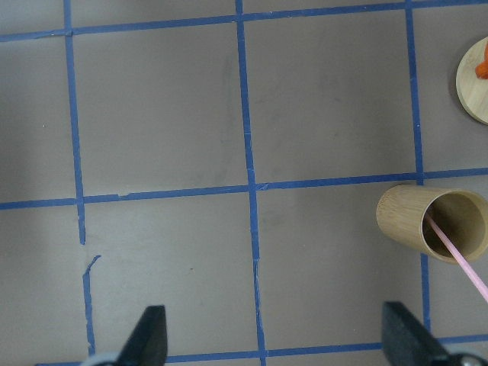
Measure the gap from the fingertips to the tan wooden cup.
359 mm.
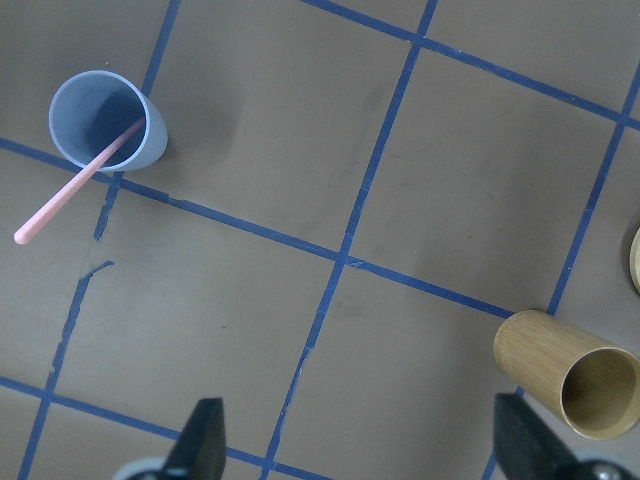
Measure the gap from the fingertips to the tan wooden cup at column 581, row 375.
393 mm.
